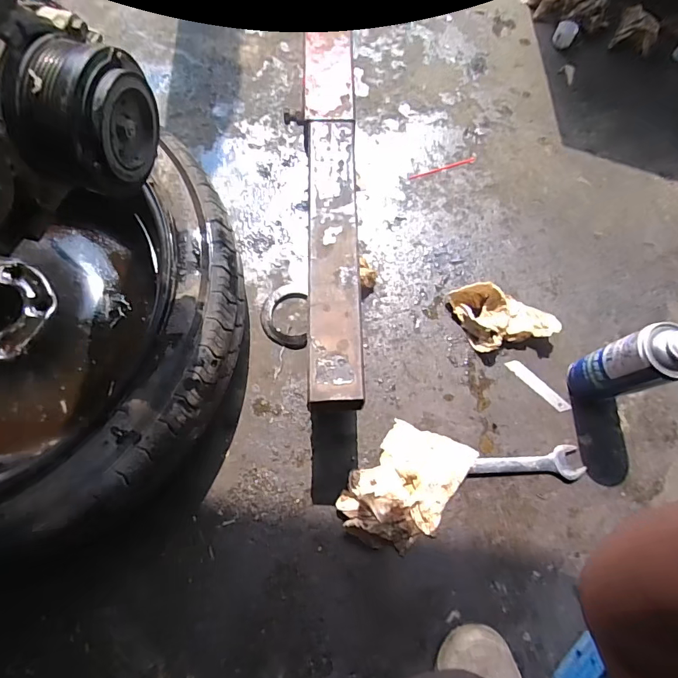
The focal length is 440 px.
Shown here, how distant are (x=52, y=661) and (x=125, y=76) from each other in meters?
0.620

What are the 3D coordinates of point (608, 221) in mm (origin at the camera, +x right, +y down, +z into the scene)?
(437, -190, 706)

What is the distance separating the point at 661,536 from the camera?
0.616 feet

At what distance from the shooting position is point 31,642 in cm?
50.7

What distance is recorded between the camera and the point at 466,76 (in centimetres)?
80.1

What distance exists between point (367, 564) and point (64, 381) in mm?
464

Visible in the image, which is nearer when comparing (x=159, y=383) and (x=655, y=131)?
(x=159, y=383)

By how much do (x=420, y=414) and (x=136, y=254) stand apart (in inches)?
19.00

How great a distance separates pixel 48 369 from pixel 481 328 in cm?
59.5

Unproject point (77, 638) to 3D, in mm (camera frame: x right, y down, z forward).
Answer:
(-306, 351, 510)

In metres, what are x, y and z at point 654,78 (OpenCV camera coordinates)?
(0.603, -0.498, 0.831)

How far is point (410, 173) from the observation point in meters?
0.724

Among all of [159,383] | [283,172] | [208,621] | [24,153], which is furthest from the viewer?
[283,172]

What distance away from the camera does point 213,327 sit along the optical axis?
0.493m

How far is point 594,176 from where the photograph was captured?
2.413 feet

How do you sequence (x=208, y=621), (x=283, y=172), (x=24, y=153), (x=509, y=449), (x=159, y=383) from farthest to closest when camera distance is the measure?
1. (x=283, y=172)
2. (x=509, y=449)
3. (x=208, y=621)
4. (x=159, y=383)
5. (x=24, y=153)

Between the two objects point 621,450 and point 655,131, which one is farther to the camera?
point 655,131

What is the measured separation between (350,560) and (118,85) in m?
0.534

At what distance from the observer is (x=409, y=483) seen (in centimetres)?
55.5

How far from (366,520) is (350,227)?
1.156 feet

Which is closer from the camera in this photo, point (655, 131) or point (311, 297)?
point (311, 297)

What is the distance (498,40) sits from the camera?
83.8 cm

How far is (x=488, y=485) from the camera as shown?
1.885 feet
